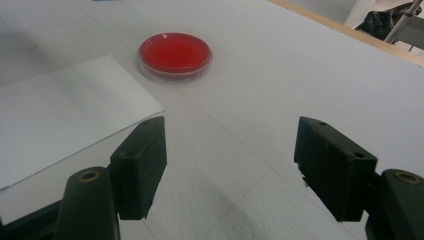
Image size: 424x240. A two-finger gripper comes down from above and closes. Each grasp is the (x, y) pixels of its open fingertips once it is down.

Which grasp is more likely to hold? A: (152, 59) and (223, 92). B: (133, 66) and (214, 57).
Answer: B

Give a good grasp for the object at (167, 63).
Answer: [[134, 59], [216, 61]]

